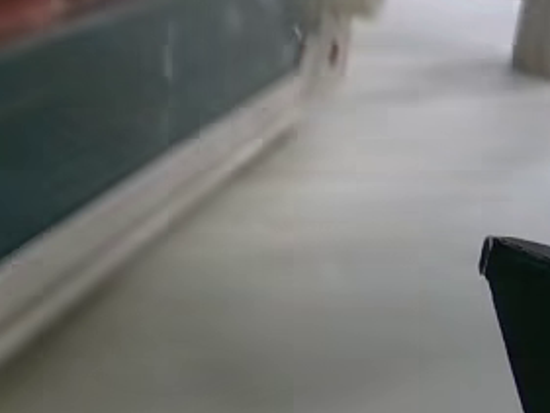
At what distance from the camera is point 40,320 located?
0.743 feet

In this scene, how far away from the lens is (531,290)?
0.317ft

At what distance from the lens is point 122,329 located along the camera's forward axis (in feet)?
0.817

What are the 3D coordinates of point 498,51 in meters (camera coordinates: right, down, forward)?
(0.151, -0.106, 0.554)

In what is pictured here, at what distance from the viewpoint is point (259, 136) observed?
356mm

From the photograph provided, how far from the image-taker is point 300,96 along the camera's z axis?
39.3 centimetres

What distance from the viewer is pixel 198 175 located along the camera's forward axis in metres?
0.304

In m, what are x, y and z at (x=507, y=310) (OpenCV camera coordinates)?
(0.029, 0.013, 0.103)

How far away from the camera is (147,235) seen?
28.5cm

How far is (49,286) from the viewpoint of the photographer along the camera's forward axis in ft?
0.736

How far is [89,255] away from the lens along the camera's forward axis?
0.790ft

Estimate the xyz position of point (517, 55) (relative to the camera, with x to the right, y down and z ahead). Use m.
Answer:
(0.157, -0.099, 0.533)
